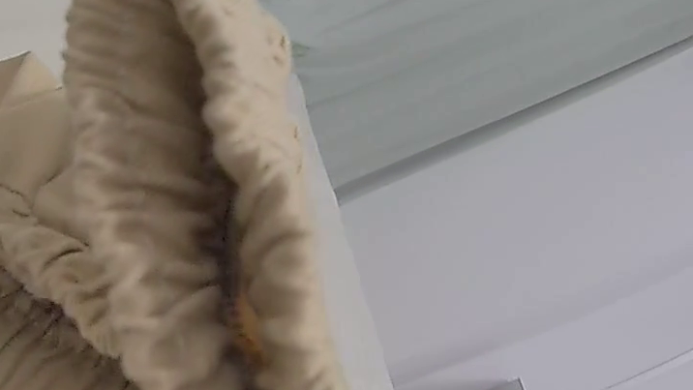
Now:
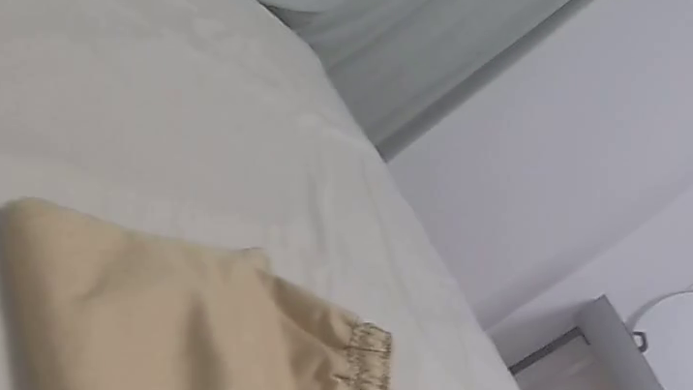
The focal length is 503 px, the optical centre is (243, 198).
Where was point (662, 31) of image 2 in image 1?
[634, 147]
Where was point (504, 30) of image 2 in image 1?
[486, 109]
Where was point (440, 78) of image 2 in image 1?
[414, 139]
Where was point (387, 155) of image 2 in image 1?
[345, 197]
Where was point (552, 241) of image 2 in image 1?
[480, 317]
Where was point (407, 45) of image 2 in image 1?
[391, 101]
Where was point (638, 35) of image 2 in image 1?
[610, 145]
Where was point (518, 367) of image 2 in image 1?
out of view
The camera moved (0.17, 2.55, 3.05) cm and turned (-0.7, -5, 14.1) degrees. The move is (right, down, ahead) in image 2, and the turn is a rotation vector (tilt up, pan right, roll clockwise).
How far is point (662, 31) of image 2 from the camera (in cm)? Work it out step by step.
Match in image 1: (634, 147)
Lens distortion: too large to triangulate
Depth by eye ~ 164.5 cm
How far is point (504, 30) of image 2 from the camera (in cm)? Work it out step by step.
Match in image 1: (486, 109)
Lens distortion: too large to triangulate
Depth by eye ~ 180.8 cm
